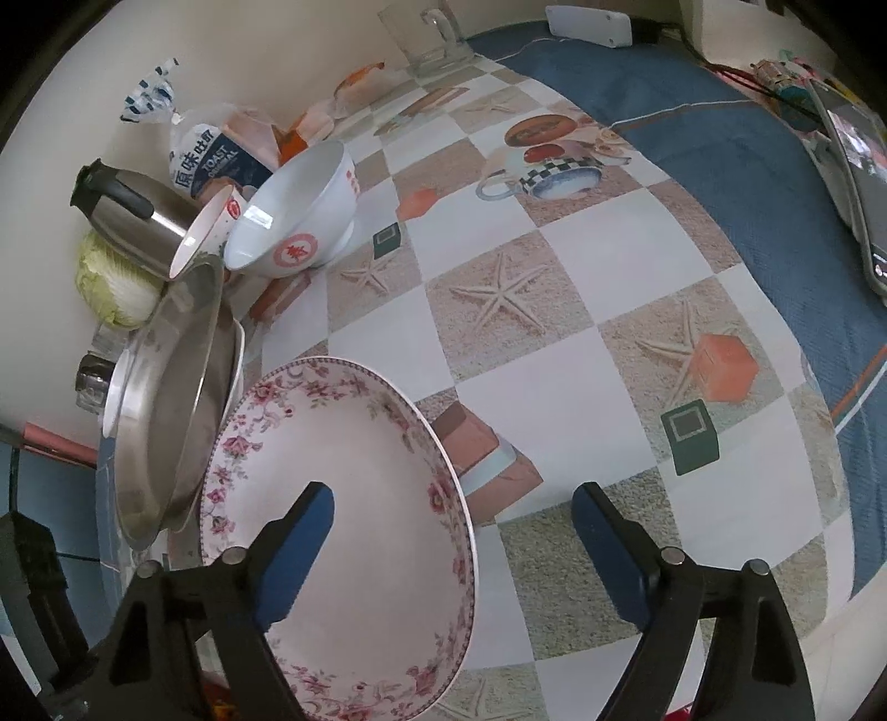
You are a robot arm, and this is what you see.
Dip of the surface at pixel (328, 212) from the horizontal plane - 72°
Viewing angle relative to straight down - 33°
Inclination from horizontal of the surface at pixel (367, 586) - 1°
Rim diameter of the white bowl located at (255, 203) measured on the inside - 4.3 inches
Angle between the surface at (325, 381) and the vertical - 36°
